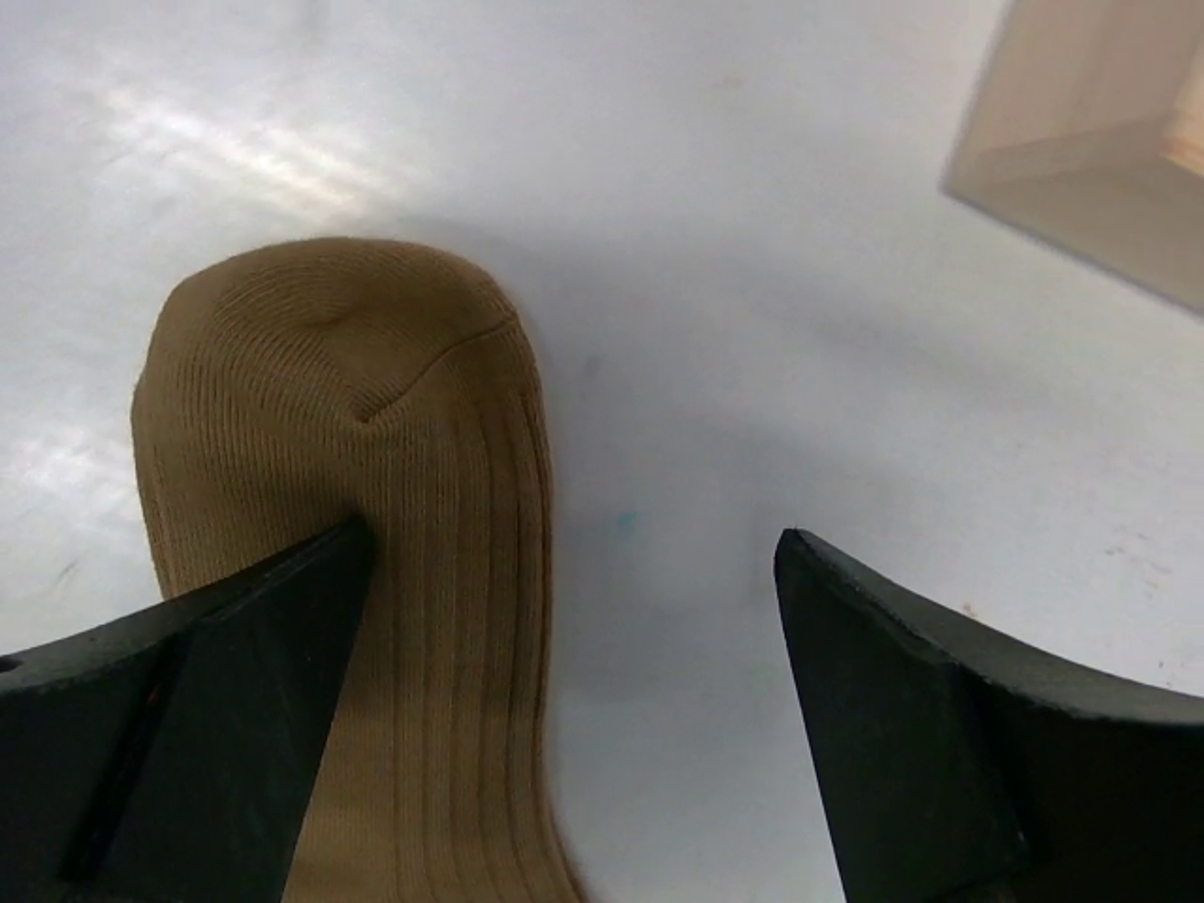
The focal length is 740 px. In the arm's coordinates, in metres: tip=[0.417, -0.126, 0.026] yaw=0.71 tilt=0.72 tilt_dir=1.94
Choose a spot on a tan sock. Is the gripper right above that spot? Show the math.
Tan sock: pixel (332, 377)
Going straight down, the gripper lands at: (559, 530)
Error right in the image ≈ -0.044 m
Error up in the image ≈ 0.034 m
Image right, in the arm's axes = (cos(yaw), sin(yaw)) = (cos(0.71), sin(0.71)) = (0.758, 0.652)
Image up, in the arm's axes = (-sin(yaw), cos(yaw)) = (-0.652, 0.758)
Move = error right × image right + error up × image up = -0.044 × (0.758, 0.652) + 0.034 × (-0.652, 0.758) = (-0.056, -0.003) m
New position = tip + move = (0.417, -0.126) + (-0.056, -0.003) = (0.361, -0.129) m
Distance to move = √((-0.056)² + (-0.003)²) = 0.056 m
Lined up (within 0.02 m)? 0.056 ≥ 0.02, so no
